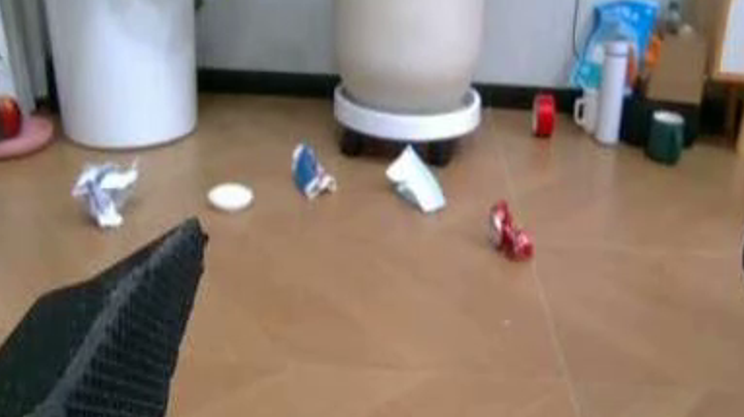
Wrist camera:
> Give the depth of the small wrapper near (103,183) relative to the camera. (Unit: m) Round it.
The small wrapper near (103,183) sits about 1.25m away.
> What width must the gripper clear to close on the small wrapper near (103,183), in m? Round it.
Looks like 0.10m.
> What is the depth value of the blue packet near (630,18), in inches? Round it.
The depth is 73in.
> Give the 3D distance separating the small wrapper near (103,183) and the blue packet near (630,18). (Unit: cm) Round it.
146cm
